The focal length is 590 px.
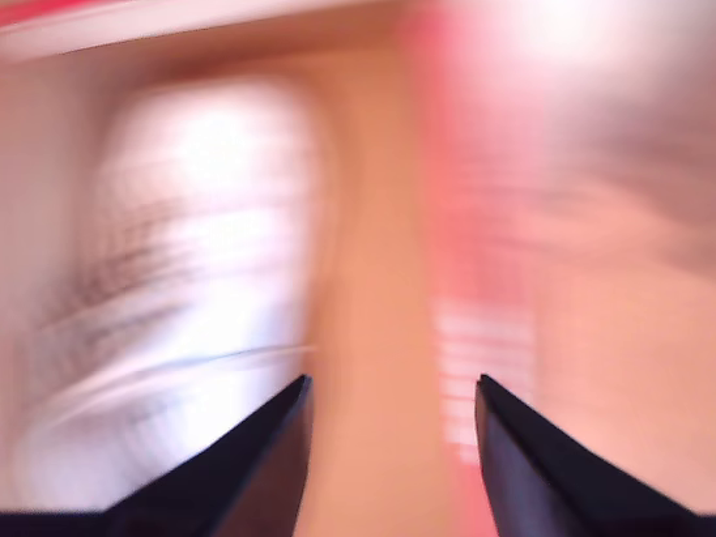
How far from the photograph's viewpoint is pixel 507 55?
0.999 feet

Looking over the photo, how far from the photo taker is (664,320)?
0.284 metres

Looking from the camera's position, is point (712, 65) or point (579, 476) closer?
point (579, 476)

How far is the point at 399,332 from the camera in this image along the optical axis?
1.065 ft

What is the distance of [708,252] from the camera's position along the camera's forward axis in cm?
27.6

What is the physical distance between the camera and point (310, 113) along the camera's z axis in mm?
330

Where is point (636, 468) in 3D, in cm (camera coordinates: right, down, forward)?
(13.8, 9.9, 29.0)

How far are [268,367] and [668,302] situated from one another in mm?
210

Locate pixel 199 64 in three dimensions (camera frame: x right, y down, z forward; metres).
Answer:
(-0.084, -0.108, 0.320)

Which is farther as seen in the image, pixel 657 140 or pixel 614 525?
pixel 657 140

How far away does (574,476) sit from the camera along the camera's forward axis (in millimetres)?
86

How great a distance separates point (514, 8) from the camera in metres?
0.303

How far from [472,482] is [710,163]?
0.651 ft

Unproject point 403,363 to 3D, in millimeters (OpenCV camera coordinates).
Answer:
(25, 52, 324)

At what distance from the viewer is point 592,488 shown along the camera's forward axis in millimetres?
83

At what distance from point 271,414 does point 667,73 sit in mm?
266

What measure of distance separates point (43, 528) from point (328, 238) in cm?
28.1

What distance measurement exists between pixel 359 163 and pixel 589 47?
0.428 feet

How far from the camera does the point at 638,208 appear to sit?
286 millimetres

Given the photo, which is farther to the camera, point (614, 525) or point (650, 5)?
point (650, 5)

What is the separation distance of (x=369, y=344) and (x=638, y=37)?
0.207 meters
